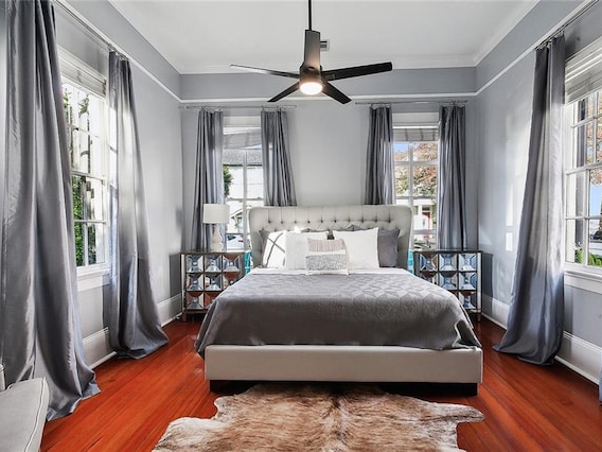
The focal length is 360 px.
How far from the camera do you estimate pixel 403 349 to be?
7.59 feet

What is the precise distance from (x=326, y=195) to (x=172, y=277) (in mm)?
2145

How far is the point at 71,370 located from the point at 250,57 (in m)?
3.70

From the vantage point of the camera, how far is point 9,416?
4.15 ft

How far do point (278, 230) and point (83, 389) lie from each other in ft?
8.24

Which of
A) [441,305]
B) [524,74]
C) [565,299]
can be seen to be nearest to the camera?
[441,305]

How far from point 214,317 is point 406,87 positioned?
365 centimetres

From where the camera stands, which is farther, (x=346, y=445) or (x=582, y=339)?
(x=582, y=339)

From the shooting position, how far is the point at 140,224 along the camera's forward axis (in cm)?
337

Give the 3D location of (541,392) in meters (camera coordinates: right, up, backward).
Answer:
(1.60, -1.11, -2.37)

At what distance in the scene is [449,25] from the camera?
3675 mm

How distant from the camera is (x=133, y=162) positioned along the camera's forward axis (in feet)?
10.7

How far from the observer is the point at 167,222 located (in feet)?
14.1

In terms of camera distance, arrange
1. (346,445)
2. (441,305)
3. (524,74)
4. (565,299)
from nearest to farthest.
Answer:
(346,445) → (441,305) → (565,299) → (524,74)

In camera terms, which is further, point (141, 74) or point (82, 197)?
point (141, 74)

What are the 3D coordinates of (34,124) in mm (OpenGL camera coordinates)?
(-1551, 590, -2159)

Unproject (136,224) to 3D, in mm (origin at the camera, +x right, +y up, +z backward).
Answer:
(-1470, 14, -3284)

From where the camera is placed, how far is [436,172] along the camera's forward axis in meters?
4.57

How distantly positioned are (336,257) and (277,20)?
2383 millimetres

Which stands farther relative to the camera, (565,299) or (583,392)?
(565,299)

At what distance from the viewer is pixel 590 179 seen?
9.11 ft

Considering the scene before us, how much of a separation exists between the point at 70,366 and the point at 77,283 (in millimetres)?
703

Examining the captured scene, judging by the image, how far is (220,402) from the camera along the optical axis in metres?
2.28
